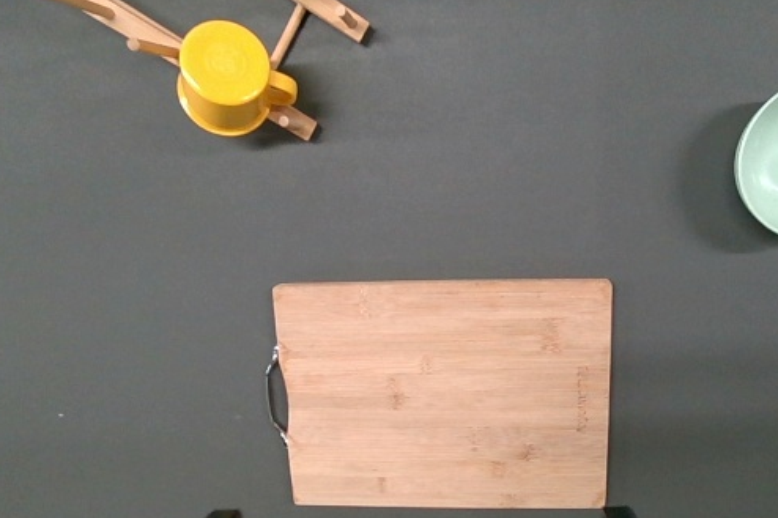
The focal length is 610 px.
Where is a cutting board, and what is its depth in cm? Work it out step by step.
Position in the image: (438, 392)
Edges: (287, 393), (608, 393)
Size in pixels = 608 - 287 = 321 px
True size ~ 32.7 cm
Depth = focal length * true size / size in pixels = 610 * 32.7 / 321 = 62.1 cm
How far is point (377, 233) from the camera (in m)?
0.599
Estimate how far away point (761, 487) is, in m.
0.628
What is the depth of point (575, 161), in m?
0.573
